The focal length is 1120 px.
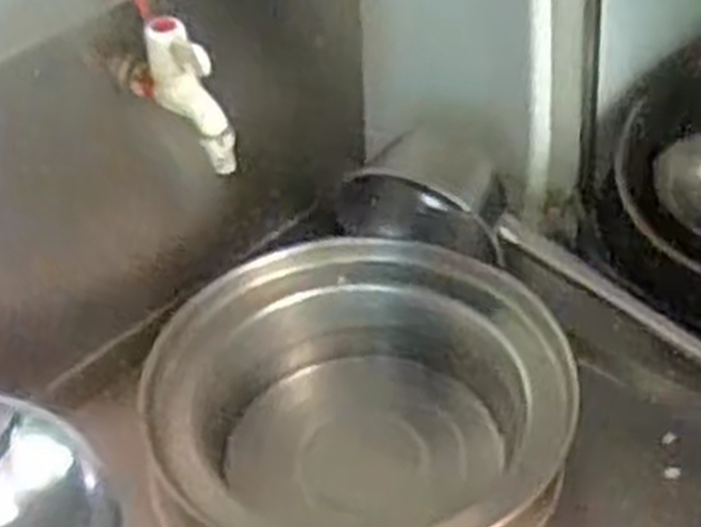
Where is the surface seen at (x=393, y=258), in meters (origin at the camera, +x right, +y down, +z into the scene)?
(0.035, -0.004, 0.899)

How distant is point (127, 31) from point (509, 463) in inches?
15.75

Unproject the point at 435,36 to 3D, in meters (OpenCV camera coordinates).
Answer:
(0.063, -0.163, 0.822)

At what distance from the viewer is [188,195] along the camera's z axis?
0.92 metres

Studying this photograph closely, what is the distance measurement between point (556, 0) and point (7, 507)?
2.042 feet

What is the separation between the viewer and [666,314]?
809 mm

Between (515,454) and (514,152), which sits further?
(514,152)

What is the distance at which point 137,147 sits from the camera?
0.90 metres

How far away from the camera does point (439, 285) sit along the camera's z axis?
88.2 cm

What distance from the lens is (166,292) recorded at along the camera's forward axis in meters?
0.96

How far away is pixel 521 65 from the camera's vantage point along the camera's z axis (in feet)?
2.82

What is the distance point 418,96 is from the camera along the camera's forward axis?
86.3 cm

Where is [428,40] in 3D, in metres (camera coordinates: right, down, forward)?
(0.058, -0.161, 0.823)

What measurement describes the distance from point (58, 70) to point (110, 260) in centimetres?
16.3

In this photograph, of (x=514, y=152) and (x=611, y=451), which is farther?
(x=514, y=152)

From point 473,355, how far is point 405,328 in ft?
0.20

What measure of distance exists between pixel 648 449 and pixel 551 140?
266 mm

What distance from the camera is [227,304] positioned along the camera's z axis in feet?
2.91

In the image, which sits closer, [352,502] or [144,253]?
[352,502]

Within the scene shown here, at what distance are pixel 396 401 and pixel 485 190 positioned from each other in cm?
18.4

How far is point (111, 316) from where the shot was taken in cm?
94.7
